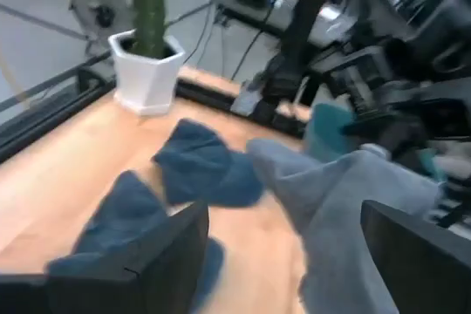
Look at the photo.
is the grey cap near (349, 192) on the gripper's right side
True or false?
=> true
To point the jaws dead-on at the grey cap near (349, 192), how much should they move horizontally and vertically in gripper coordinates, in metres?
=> right: 0.046 metres and down: 0.021 metres
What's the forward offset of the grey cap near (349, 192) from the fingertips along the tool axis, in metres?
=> 0.057 metres
